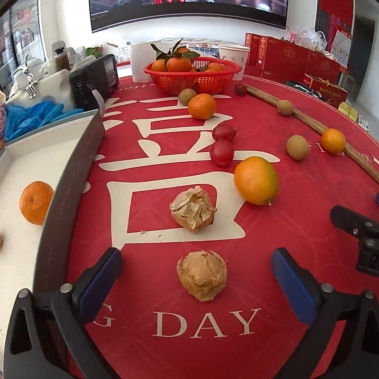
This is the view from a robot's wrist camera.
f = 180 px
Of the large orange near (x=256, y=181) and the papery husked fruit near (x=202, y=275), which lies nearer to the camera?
papery husked fruit
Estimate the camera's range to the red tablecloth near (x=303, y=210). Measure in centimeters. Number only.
13.1
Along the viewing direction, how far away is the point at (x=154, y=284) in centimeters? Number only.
10.1
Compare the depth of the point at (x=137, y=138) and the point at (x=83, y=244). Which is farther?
point at (x=137, y=138)
